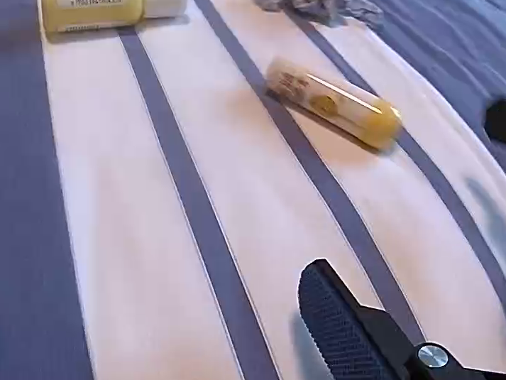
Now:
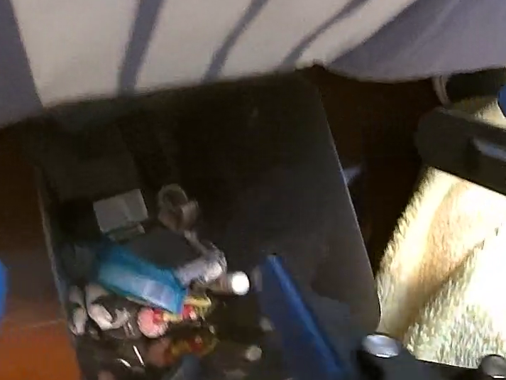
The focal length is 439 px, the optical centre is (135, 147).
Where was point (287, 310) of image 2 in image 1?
on the gripper
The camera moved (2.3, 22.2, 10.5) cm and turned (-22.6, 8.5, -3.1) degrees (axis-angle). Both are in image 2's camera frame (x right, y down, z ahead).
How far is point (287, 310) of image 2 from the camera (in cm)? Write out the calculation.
In image 1: it moves with the camera, so can't triangulate
Depth ~ 9.6 cm
